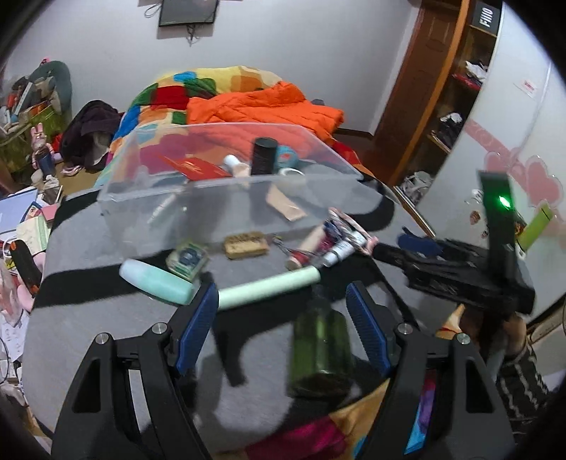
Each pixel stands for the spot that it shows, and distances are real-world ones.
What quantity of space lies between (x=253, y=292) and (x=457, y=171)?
1408 mm

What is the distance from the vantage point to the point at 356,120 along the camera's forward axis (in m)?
2.15

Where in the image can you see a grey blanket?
(88, 318)

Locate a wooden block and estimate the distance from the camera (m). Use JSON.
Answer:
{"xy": [245, 243], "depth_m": 0.208}

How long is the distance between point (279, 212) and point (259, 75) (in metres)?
0.89

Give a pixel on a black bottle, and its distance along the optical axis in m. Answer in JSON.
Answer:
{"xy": [263, 155], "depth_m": 0.197}

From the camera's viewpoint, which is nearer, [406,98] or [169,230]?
[169,230]

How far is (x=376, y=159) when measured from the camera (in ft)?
6.87

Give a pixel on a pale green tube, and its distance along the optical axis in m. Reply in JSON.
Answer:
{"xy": [268, 287], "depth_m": 0.174}

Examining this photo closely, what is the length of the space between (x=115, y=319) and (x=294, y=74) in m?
2.01

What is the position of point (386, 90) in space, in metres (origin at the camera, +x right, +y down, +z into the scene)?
(1.167, -1.570, 1.894)

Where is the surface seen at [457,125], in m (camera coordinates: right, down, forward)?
(1.180, -0.703, 0.993)

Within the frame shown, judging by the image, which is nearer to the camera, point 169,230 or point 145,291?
point 145,291

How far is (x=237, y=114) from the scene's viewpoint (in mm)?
551

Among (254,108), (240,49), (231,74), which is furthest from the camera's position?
(240,49)

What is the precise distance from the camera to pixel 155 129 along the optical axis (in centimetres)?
23.3

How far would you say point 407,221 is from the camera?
1.047 ft

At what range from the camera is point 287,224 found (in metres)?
0.24

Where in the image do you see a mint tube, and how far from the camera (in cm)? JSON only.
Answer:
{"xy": [155, 281], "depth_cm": 15.4}

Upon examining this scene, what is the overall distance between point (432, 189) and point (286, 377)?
4.980 feet

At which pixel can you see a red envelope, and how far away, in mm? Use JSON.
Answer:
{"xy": [192, 166], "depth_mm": 215}

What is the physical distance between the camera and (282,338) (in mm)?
155

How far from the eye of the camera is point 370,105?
203.8 centimetres
